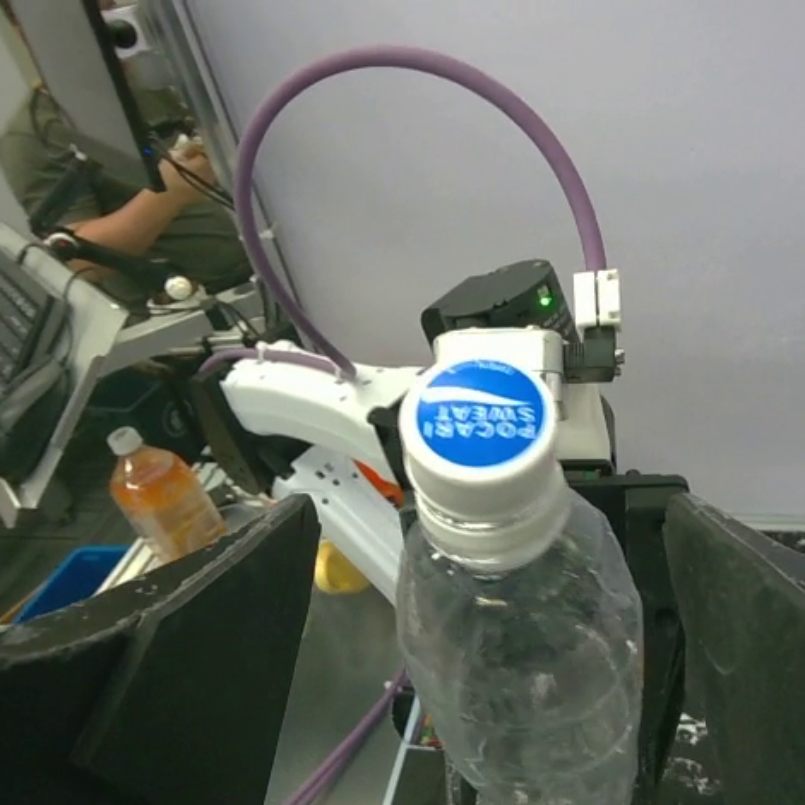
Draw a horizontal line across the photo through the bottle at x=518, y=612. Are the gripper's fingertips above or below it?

above

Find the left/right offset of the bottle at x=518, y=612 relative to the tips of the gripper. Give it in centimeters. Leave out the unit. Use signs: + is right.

0.7

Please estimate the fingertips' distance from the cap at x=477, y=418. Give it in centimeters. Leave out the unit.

3.3

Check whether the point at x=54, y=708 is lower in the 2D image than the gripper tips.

yes

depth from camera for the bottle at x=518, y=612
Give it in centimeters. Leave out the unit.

14.5

